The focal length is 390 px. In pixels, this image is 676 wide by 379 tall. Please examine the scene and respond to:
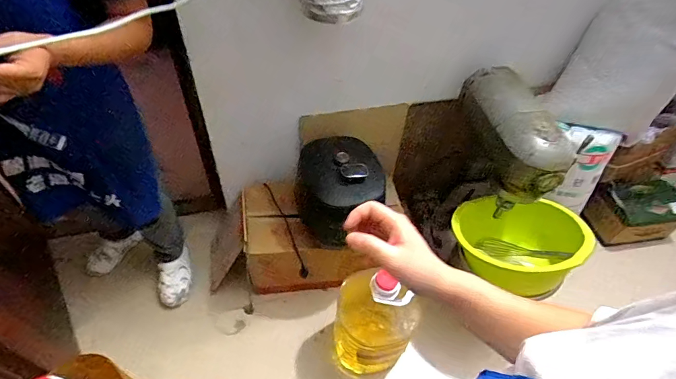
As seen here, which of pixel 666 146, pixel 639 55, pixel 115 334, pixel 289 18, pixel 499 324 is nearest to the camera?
pixel 499 324

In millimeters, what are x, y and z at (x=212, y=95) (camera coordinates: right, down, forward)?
(-430, -324, 1320)

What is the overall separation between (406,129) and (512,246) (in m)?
0.57

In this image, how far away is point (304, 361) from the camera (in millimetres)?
1351

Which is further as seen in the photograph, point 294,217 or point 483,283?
point 294,217

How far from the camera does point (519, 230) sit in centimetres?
140.0

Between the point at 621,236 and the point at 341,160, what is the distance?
1.35 meters

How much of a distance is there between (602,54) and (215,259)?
150.1 cm

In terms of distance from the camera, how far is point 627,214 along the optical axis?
1.64m

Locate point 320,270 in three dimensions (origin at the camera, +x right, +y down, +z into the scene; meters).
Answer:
(-0.063, 0.287, 1.364)

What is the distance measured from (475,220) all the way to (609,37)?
699mm

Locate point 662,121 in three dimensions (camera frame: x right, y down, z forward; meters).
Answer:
(1.254, -0.264, 1.493)

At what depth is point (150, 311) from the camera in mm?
1439

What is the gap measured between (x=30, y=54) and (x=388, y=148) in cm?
119.2

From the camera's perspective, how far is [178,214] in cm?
149.4

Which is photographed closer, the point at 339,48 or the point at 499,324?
the point at 499,324

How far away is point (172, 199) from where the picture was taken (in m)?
1.47

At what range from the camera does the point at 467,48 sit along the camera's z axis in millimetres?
1251

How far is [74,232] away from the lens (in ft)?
4.88

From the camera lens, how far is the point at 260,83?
128.4 centimetres

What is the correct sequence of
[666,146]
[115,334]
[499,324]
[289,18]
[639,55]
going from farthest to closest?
1. [666,146]
2. [115,334]
3. [639,55]
4. [289,18]
5. [499,324]

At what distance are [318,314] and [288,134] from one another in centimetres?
70.0

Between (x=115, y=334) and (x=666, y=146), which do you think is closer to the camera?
(x=115, y=334)
